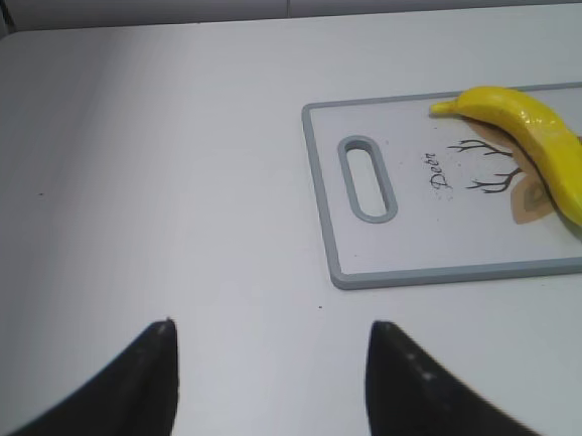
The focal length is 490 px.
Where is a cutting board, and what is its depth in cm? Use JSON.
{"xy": [464, 211], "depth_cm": 42.7}
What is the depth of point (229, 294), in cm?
39.0
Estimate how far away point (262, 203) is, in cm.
45.0
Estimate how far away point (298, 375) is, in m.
0.35
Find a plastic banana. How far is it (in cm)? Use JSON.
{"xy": [554, 148], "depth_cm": 43.0}
